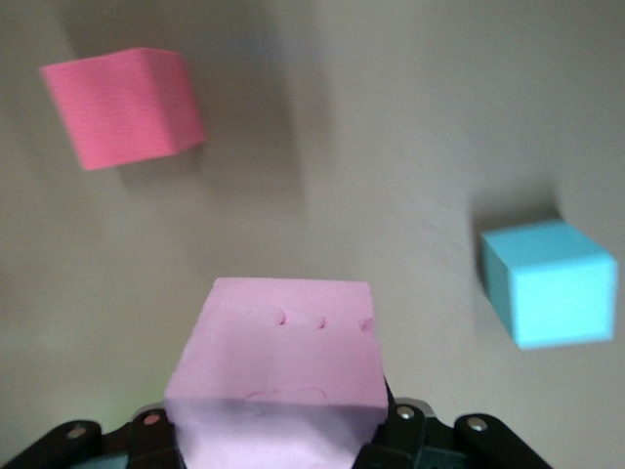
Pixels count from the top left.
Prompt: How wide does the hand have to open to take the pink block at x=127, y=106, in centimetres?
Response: 8.1 cm

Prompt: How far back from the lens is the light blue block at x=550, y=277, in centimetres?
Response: 23.2 cm

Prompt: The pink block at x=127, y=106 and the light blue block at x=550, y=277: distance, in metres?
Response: 0.271 m

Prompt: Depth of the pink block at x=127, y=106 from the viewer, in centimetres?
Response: 21.1 cm

